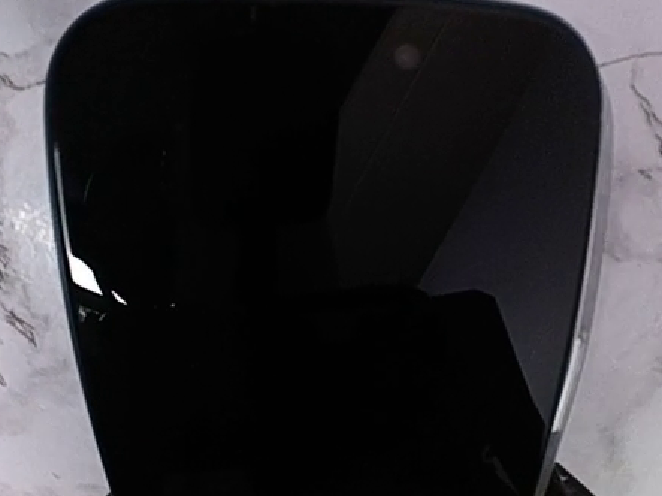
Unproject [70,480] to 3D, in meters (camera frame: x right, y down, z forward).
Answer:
(-0.057, 0.051, 0.095)

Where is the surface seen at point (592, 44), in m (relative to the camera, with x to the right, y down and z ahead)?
(0.045, -0.035, 0.077)

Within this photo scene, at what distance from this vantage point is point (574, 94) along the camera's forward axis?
0.08 metres

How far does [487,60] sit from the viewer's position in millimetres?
74

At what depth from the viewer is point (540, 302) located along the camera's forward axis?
84 mm

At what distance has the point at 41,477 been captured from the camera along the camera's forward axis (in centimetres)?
9.5

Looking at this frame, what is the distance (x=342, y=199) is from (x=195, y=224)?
0.074 feet

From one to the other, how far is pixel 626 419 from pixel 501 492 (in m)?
0.03

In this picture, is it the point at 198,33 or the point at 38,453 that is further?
the point at 38,453

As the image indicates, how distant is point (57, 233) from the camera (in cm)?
8.3

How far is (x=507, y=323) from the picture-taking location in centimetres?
8.4

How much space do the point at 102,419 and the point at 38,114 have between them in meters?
0.06

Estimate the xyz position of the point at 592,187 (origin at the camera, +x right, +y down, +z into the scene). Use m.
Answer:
(0.046, -0.010, 0.082)

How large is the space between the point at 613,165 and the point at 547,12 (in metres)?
0.03

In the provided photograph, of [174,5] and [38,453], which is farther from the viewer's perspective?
[38,453]

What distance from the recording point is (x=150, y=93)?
71 mm

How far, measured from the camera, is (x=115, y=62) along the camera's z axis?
2.76 inches

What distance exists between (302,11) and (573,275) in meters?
0.06

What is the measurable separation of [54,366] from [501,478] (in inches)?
3.54

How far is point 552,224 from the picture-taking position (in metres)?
0.08
